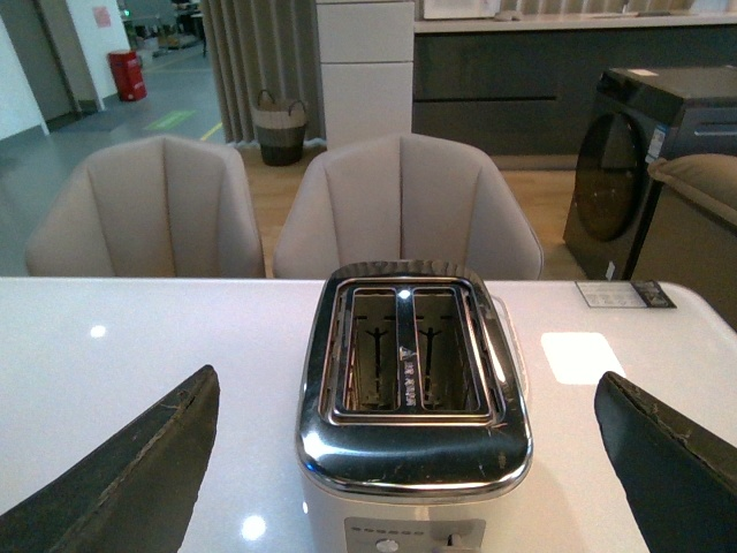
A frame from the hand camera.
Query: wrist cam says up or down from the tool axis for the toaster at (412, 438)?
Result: down
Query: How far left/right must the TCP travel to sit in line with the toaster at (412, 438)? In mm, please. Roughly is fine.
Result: 19 millimeters right
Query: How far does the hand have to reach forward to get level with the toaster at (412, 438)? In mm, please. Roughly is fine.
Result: 119 millimeters
